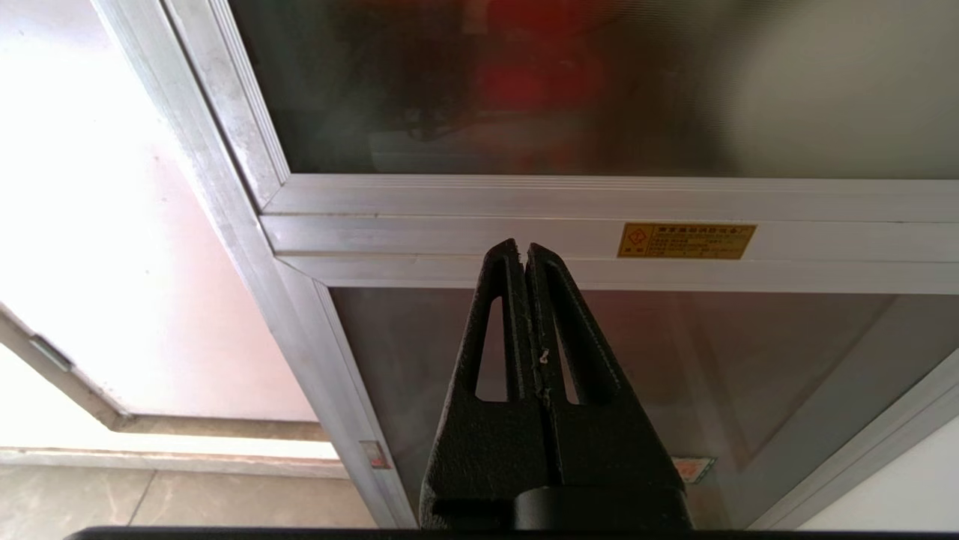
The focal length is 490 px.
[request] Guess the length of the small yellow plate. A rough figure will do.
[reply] approximately 9 cm
